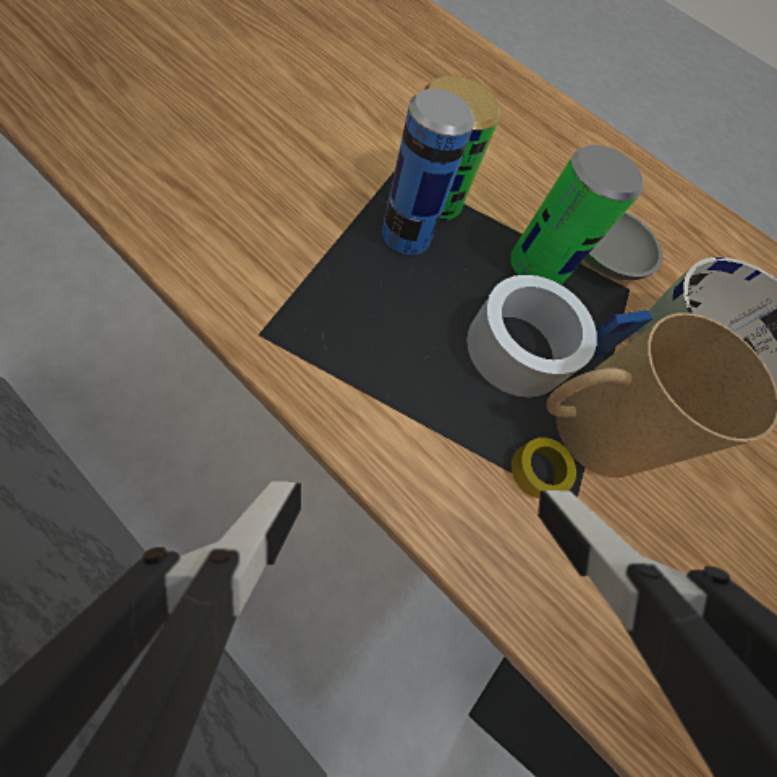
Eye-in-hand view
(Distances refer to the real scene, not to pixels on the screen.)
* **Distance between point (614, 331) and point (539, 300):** 7 cm
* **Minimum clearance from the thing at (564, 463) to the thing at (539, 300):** 5 cm
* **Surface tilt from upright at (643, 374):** 0°
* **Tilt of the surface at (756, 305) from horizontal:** 83°
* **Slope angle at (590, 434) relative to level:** 89°
